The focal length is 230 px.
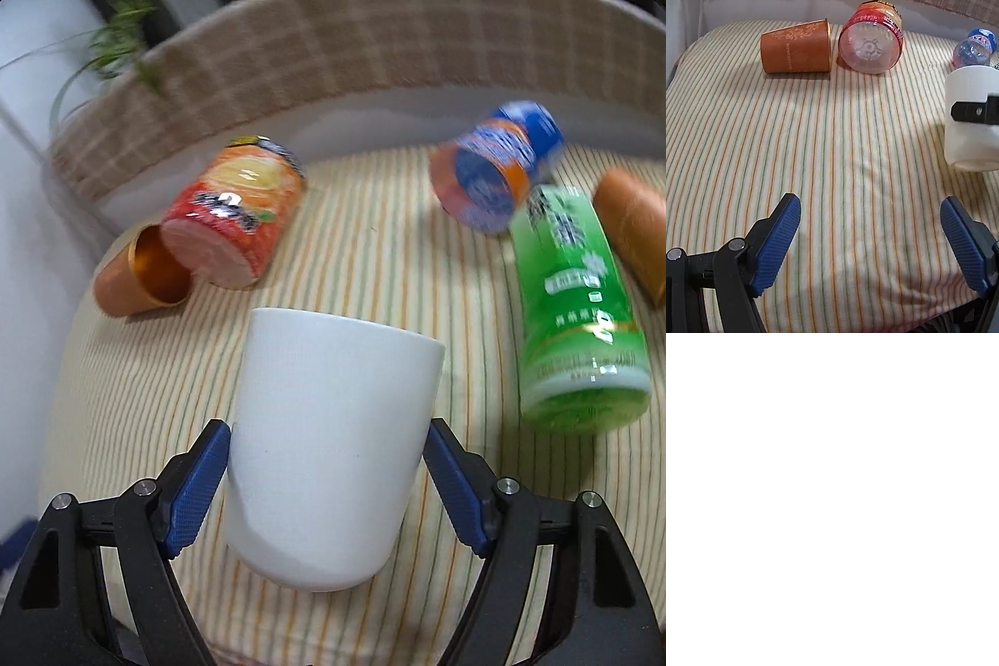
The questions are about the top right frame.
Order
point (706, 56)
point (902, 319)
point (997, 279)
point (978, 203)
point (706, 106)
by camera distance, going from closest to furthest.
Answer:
point (997, 279) < point (902, 319) < point (978, 203) < point (706, 106) < point (706, 56)

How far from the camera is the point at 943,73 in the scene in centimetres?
31.6

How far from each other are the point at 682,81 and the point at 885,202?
1.028ft

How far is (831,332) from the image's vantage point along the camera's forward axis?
15.3 cm

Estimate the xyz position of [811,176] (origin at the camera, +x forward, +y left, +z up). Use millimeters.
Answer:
(217, 20, -9)

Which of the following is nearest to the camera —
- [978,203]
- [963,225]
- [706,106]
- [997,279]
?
[997,279]

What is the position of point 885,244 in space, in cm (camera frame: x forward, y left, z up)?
(18.9, -4.4, -6.8)

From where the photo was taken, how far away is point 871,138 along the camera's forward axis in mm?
241

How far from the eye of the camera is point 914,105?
0.895ft

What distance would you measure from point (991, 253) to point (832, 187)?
0.517 feet

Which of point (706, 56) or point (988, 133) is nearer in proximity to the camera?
point (988, 133)

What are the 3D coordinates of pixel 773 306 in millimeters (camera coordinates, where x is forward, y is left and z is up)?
(157, 50, -112)

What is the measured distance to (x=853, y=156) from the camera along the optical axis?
0.229 meters

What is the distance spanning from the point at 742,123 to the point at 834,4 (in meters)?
0.294

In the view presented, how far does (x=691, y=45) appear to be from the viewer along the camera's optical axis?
32.7 centimetres

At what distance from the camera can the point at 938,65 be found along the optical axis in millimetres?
326

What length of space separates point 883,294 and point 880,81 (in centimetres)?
25.4

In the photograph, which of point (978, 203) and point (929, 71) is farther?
point (929, 71)

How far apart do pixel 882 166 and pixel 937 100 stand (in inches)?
5.47

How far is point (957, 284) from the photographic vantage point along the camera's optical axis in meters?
0.182

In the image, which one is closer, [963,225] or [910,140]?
[963,225]

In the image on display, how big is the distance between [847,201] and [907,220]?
57mm

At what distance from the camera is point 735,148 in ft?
0.737
